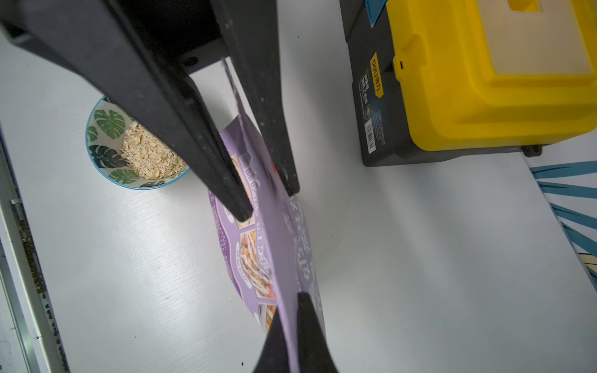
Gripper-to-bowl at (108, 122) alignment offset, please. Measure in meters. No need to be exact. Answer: 0.21 m left and 0.04 m up should do it.
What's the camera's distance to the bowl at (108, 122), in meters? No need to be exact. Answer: Approximately 0.24 m.
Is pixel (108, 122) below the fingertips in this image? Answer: No.
